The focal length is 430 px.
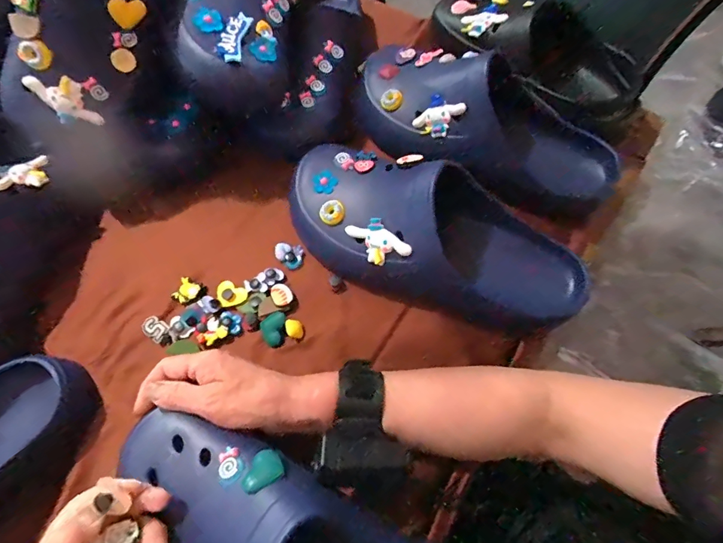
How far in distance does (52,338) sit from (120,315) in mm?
63

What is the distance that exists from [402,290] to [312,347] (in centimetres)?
10.1

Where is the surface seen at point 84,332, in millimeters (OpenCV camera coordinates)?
(-272, 60, 418)

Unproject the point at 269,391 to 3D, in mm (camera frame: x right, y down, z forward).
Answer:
(-69, 90, 320)

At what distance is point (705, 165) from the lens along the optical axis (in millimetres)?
1083

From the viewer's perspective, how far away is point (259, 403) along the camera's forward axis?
315 millimetres

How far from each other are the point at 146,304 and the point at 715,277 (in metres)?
1.182

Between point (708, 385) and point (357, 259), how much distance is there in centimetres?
95.4

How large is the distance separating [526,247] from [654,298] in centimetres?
83.4

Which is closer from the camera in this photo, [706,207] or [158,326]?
[158,326]

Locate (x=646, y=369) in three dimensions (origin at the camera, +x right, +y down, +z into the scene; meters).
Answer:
(0.647, 0.222, 0.964)

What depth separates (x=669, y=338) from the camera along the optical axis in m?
0.954

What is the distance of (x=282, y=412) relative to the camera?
0.315m

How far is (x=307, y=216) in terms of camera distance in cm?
41.9

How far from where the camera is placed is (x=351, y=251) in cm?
40.4

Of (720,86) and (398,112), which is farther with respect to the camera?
(720,86)

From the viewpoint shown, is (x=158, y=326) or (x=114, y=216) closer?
(x=158, y=326)

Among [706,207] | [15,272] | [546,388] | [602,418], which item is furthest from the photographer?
[706,207]

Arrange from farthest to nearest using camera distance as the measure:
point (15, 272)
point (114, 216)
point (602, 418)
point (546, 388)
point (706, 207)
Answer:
point (706, 207) > point (114, 216) > point (15, 272) > point (546, 388) > point (602, 418)

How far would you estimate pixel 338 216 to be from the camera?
402mm

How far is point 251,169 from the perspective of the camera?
1.501 feet

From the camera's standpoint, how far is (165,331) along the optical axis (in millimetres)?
412

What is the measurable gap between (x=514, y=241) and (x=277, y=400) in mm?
251
